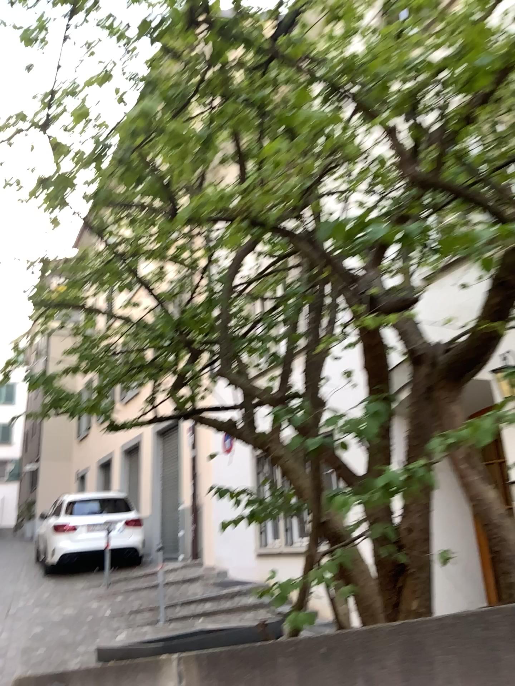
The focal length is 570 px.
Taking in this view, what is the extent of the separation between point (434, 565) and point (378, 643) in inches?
17.9

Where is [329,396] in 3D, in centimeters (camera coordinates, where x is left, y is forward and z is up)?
(-37, 301, -29)

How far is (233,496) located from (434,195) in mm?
1399

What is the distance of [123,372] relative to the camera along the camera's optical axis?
8.33 ft

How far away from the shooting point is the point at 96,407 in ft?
8.67

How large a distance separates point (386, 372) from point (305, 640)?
0.78 meters

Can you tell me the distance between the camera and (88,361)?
248 centimetres

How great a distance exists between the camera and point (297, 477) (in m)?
2.27

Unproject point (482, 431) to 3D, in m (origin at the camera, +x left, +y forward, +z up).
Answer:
(-0.40, 1.02, -0.16)

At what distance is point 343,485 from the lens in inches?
77.8

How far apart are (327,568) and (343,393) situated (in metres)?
1.12

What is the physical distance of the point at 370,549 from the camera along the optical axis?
6.09 feet

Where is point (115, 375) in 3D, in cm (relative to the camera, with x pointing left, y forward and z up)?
(63, 252, -15)

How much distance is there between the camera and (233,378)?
2227 millimetres

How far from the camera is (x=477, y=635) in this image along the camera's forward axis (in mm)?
1035

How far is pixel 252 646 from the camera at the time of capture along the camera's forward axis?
145 centimetres
